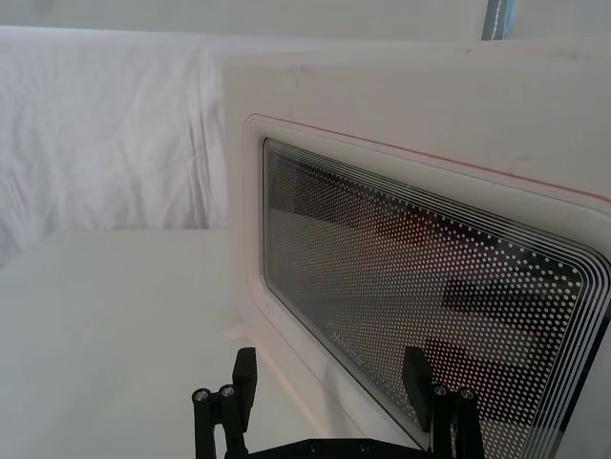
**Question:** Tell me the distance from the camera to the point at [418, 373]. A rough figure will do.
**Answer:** 16 cm

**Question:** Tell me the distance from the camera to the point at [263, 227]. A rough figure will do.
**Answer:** 31 cm

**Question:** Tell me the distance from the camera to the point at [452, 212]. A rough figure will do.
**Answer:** 15 cm

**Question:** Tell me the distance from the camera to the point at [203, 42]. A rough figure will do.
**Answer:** 60 cm

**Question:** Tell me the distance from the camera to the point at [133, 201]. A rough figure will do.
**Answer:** 66 cm

